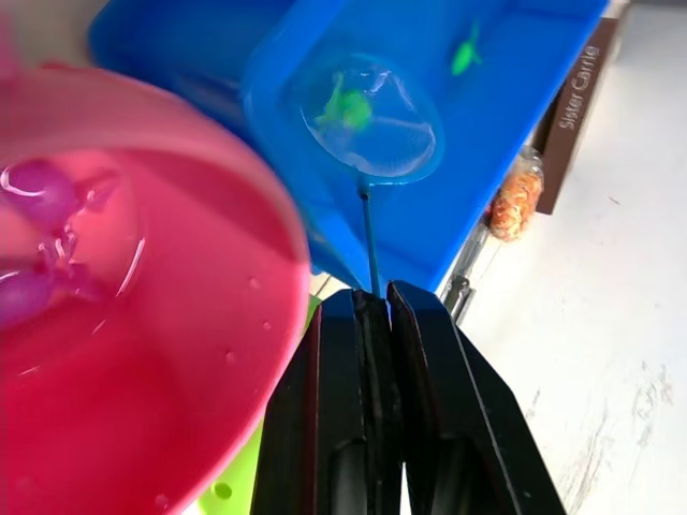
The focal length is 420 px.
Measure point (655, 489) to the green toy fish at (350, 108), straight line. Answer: About 23.0 inches.
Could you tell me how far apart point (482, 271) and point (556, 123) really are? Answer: About 8.4 inches.
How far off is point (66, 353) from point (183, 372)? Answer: About 1.6 inches.
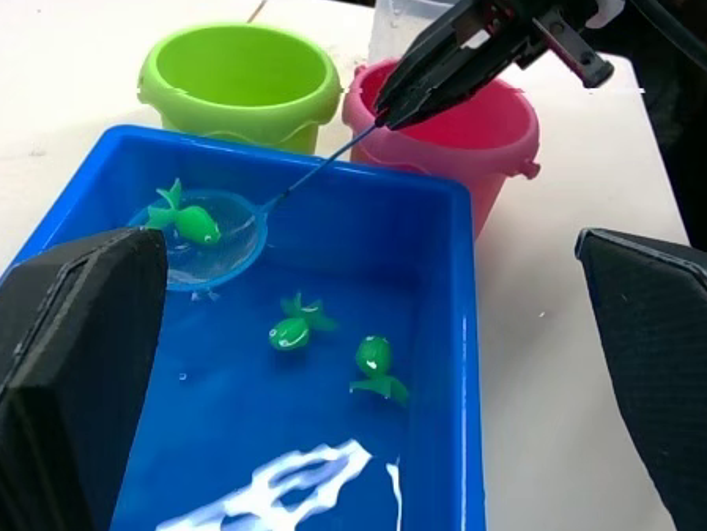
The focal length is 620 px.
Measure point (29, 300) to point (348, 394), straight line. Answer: About 9.3 inches.
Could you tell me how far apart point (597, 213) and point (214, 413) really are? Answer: About 12.5 inches.
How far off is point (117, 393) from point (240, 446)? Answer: About 8.0 inches.
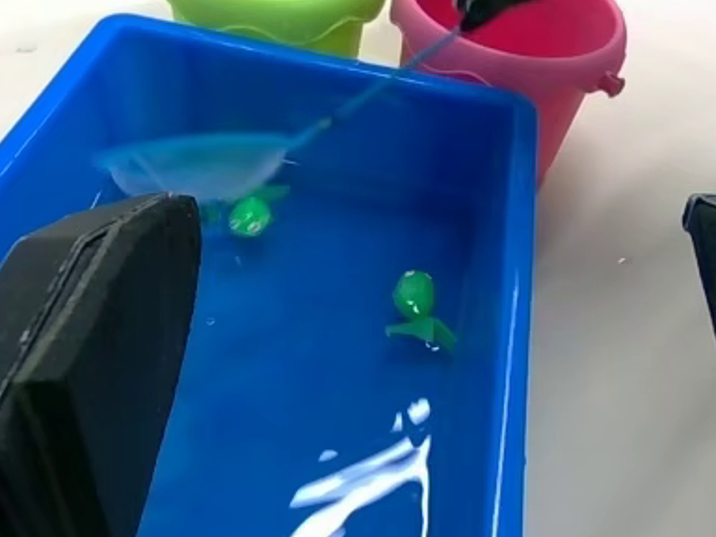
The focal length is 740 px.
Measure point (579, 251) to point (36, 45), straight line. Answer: About 12.6 inches.
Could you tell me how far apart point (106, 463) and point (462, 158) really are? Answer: About 10.6 inches.
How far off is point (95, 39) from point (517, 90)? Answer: About 6.8 inches.
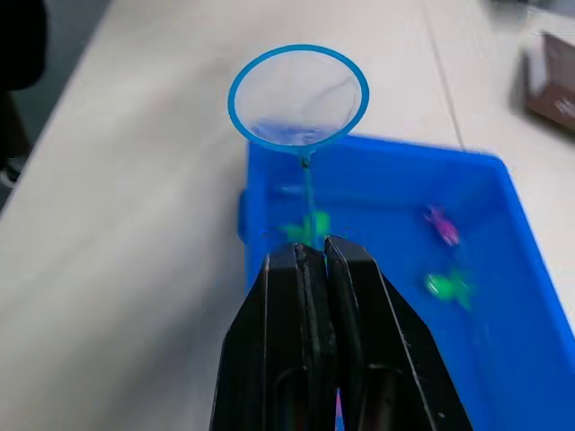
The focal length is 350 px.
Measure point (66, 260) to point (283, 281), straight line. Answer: About 8.2 inches.
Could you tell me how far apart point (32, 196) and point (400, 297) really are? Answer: About 10.4 inches.
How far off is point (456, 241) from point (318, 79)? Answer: About 7.0 inches.
